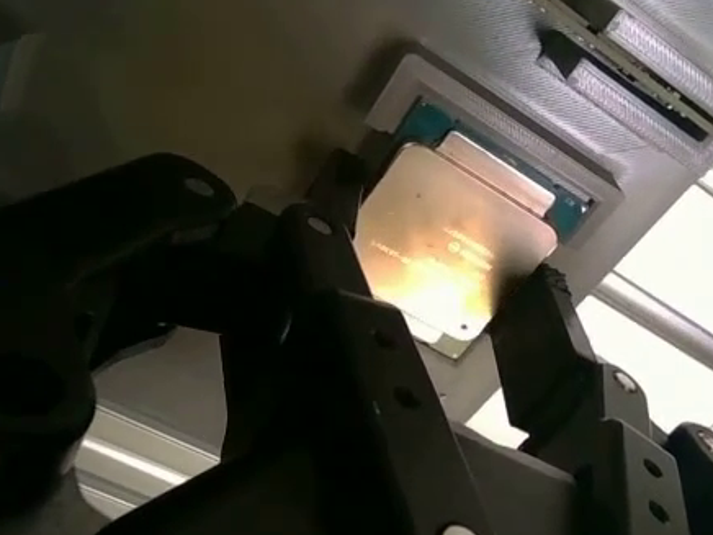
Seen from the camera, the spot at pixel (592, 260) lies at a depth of 6.2 inches.
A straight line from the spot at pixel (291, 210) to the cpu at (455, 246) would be 1.8 inches long.
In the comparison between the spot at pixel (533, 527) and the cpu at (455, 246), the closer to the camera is the spot at pixel (533, 527).
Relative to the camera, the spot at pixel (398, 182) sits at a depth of 5.5 inches.
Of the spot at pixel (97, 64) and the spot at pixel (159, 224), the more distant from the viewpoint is the spot at pixel (97, 64).
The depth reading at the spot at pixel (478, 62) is 5.4 inches.
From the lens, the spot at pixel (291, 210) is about 4.7 inches away.
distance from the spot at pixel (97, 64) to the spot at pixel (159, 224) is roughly 2.6 inches
